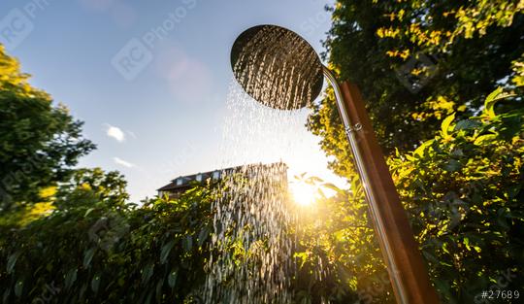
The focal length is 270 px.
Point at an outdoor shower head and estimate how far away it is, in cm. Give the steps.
Pixel: (277, 67)
Endpoints: (236, 40), (317, 94)
Size in pixels = √((317 − 236)² + (94 − 40)²) = 97 px
Physical size ≈ 24.0 cm
Distance = focal length × physical size ÷ size in pixels = 270 × 24.0 ÷ 97 = 66.8 cm
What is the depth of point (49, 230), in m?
0.735
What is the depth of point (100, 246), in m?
0.666
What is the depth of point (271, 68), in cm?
68.9
